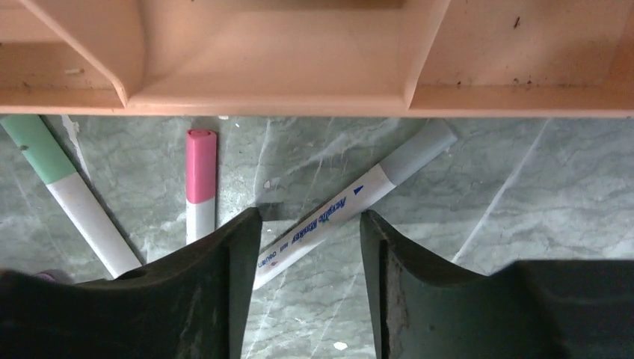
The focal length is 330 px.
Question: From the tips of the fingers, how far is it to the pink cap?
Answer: ~0.057 m.

